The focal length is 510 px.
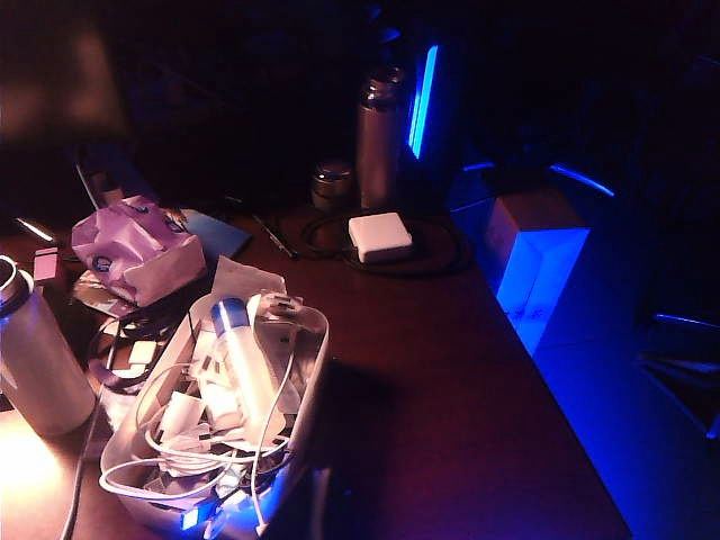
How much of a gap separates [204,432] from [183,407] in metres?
0.030

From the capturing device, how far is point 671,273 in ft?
5.860

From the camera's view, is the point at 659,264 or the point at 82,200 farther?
the point at 659,264

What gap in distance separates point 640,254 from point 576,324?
49.6cm

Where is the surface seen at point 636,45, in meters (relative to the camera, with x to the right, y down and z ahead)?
(0.935, -0.793, 1.799)

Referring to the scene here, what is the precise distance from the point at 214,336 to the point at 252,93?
666mm

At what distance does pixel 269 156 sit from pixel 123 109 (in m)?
0.276

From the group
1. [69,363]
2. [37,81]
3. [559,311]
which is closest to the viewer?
[69,363]

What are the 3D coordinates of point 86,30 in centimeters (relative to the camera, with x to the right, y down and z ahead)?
(-34.4, -29.2, 62.2)

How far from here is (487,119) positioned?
2.125 metres

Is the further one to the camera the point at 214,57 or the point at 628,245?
the point at 628,245

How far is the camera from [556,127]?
2.115 metres

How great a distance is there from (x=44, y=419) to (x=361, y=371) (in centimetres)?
32.7

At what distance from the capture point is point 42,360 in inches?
18.18

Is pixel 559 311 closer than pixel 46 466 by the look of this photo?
No

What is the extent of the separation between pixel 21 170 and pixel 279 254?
1.577ft

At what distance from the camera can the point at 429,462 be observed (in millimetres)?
527

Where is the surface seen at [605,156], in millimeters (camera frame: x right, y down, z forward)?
(980, -475, 2129)

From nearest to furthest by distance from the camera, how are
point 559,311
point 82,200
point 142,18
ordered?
point 82,200, point 142,18, point 559,311

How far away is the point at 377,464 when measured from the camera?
52.2cm

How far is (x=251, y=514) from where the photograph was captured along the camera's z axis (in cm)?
40.9

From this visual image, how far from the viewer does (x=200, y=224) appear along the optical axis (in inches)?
29.76

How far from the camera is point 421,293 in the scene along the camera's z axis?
0.703 meters
